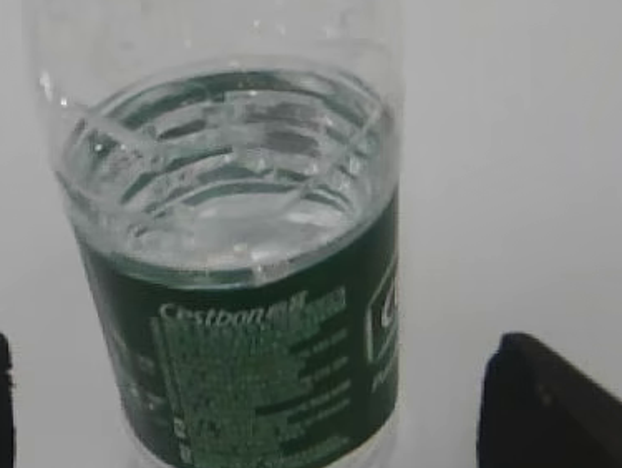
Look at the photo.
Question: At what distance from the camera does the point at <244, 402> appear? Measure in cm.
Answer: Close to 14.3 centimeters.

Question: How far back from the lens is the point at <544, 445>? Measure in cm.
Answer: 9.6 centimeters, roughly.

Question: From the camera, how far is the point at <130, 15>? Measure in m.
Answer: It's roughly 0.336 meters from the lens.

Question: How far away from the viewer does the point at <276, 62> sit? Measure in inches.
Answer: It's about 12.0 inches away.

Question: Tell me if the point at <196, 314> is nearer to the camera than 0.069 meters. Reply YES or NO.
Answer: NO.

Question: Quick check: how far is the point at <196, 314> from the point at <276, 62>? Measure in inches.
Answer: My estimate is 7.7 inches.

